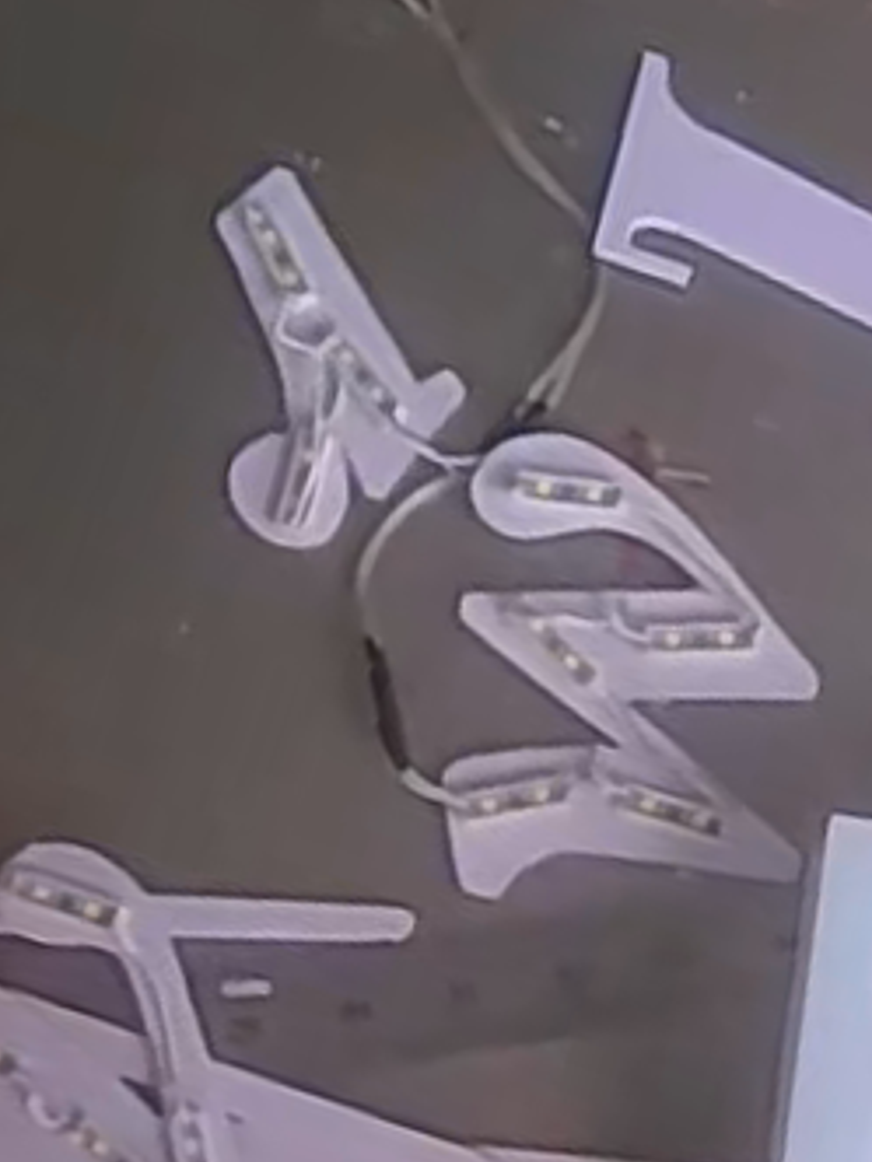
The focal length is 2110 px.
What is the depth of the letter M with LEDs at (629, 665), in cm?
49.2
